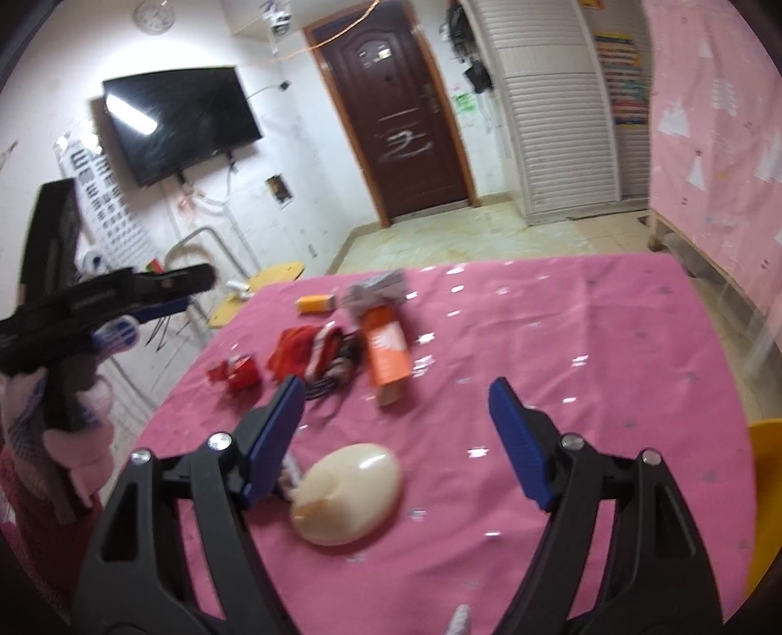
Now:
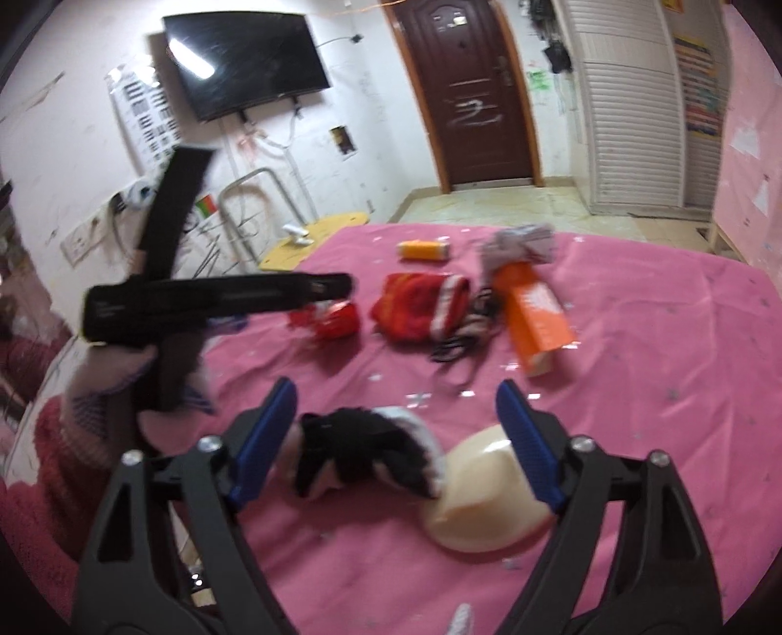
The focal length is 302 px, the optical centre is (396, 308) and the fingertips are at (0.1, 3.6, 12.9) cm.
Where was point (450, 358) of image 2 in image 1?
[321, 396]
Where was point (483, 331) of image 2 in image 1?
[344, 372]
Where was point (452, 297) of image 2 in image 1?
[323, 346]
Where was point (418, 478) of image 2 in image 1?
[276, 486]
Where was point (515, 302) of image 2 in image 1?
[368, 344]
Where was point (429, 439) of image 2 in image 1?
[285, 459]
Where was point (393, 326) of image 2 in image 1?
[281, 373]
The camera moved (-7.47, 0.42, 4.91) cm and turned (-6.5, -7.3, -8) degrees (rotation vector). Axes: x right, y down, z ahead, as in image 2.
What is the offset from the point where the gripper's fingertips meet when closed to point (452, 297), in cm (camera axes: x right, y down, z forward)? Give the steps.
In image 1: (323, 346)
Lens distortion: small
Without the rotation = (323, 346) rotated by (6.5, 7.3, 8) degrees = (361, 304)
Parallax in x = 361 - 452 = -91 px
Pixels from centre = 361 - 396 = -35 px
Depth = (focal length * move right - pixels from centre * move ahead) / parallax = (302 * (-7.47) - (-35) * 4.91) / (-91) = (-2255.94 - (-171.85)) / (-91) = -2084.09 / (-91) = 22.9 cm
Right of the camera = (x - centre x) * depth / focal length = (452 - 396) * 22.9 / 302 = 4.2 cm
Down from the camera = (y - centre y) * depth / focal length = (297 - 308) * 22.9 / 302 = -0.8 cm
Offset = (right, down, depth) - fingertips = (4.2, -0.8, 22.9) - (0.1, 3.6, 12.9) = (4.1, -4.4, 10.0) cm
Would the fingertips close on that exact spot? no
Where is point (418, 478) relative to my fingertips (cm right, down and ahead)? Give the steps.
In image 1: (276, 486)
Lens distortion: too large to triangulate
Depth ~ 12.0 cm
Right of the camera ~ 1.0 cm
Down from the camera ~ 7.6 cm
Offset = (right, down, depth) - fingertips = (1.0, 7.6, 12.0) - (0.1, 3.6, 12.9) = (0.9, 4.0, -0.9) cm
Would the fingertips close on that exact spot? no
